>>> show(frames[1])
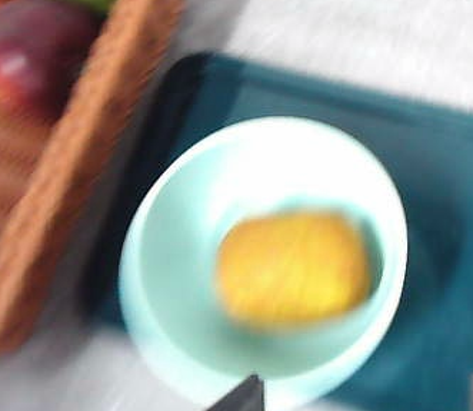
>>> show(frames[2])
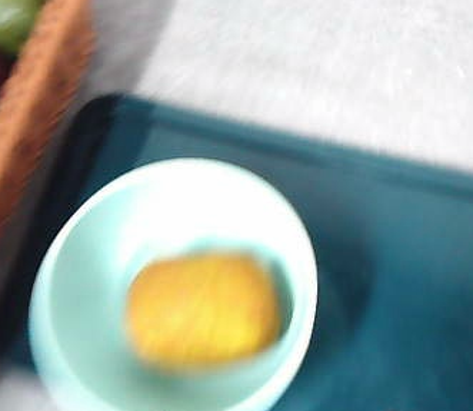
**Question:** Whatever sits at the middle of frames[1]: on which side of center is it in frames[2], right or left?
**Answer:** left

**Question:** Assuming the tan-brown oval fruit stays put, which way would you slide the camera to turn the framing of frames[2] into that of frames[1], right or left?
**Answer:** left

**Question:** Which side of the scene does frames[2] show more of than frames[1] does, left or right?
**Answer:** right

